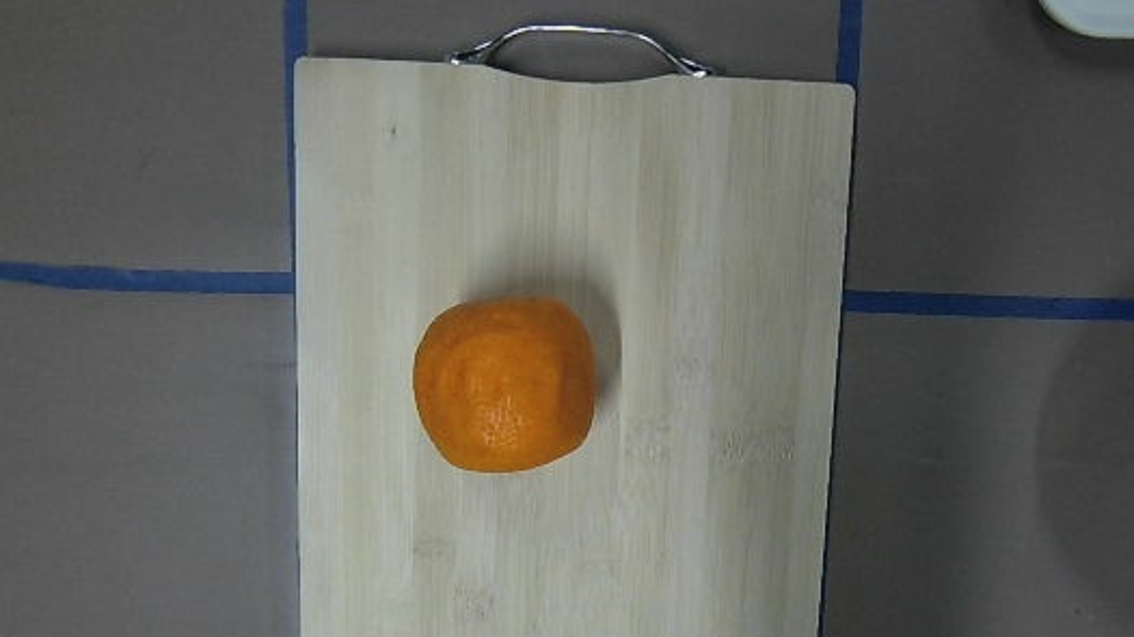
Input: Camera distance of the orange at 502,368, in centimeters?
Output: 38.4 cm
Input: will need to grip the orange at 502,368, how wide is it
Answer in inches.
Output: 2.8 in
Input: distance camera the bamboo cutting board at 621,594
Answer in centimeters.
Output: 47.1 cm
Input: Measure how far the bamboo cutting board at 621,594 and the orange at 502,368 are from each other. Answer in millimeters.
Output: 143 mm
